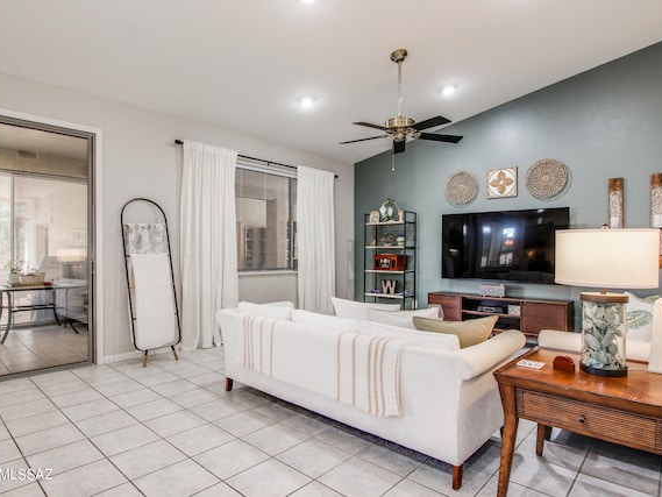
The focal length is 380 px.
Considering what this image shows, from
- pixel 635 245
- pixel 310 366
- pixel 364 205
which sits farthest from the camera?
pixel 364 205

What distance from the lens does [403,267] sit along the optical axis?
6051 mm

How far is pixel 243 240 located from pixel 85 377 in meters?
2.55

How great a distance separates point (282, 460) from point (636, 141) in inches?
194

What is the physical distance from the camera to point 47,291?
380cm

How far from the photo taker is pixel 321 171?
632cm

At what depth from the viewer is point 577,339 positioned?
2640 mm

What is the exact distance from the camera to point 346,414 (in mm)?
2436

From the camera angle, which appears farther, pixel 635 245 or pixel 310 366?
pixel 310 366

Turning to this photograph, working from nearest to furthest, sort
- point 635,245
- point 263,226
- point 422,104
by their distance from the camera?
point 635,245, point 422,104, point 263,226

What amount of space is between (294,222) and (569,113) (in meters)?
3.95

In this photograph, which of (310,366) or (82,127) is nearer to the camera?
(310,366)

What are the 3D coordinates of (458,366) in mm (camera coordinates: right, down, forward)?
(627, 577, 1900)

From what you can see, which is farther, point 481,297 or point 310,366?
point 481,297

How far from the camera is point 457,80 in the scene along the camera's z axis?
441 cm

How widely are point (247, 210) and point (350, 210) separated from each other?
2.21 meters

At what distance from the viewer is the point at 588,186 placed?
4.70 metres

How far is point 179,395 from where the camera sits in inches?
126

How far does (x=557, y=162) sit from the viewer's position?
16.1 ft

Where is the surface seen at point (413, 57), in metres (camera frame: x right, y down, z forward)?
(0.81, -1.87, 3.80)

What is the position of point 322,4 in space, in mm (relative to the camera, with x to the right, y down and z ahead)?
(-63, -1851, 2914)

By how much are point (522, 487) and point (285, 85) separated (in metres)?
3.94

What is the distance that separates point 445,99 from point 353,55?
1704 mm
